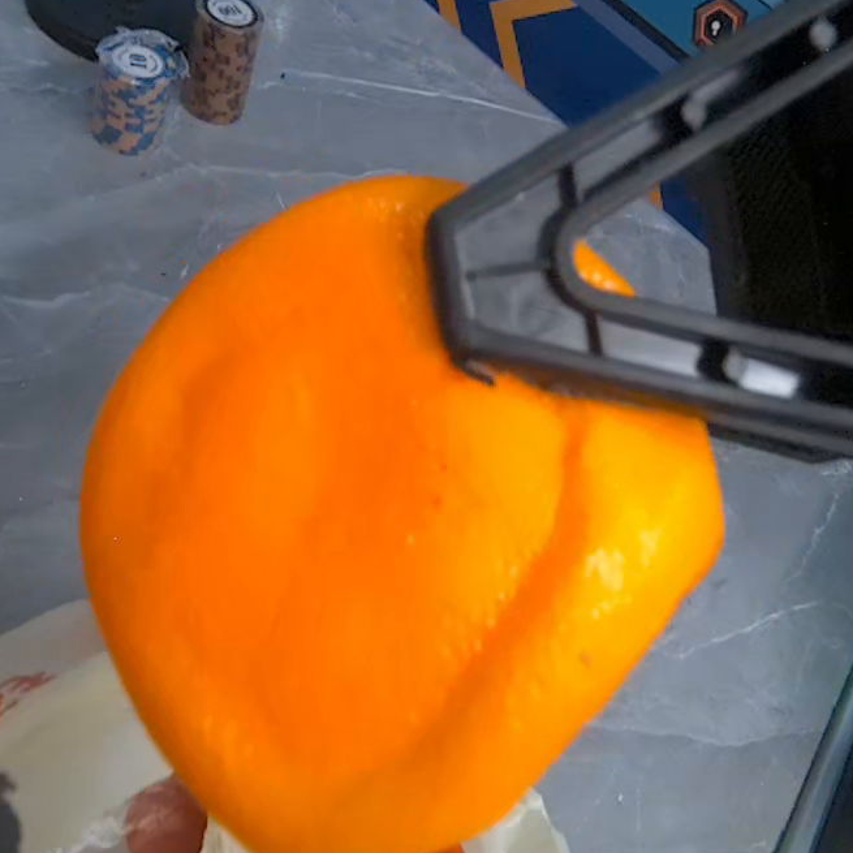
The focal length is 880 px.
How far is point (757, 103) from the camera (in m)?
0.093
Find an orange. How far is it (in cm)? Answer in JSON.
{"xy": [395, 556], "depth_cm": 8.8}
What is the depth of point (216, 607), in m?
0.091
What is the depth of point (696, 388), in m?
0.092
